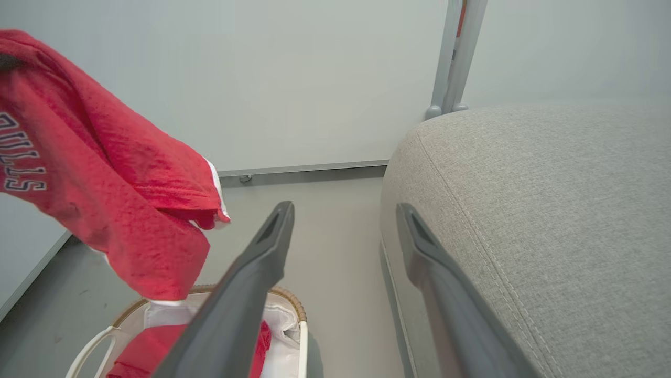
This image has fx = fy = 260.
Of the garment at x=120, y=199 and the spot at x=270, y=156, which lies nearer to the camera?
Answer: The garment at x=120, y=199
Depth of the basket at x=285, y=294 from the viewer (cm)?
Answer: 38.5 centimetres
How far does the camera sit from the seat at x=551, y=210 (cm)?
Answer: 22.2 centimetres
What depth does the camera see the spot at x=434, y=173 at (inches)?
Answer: 12.4 inches
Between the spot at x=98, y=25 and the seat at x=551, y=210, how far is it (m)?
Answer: 0.824 metres
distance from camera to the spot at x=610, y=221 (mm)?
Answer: 199 millimetres
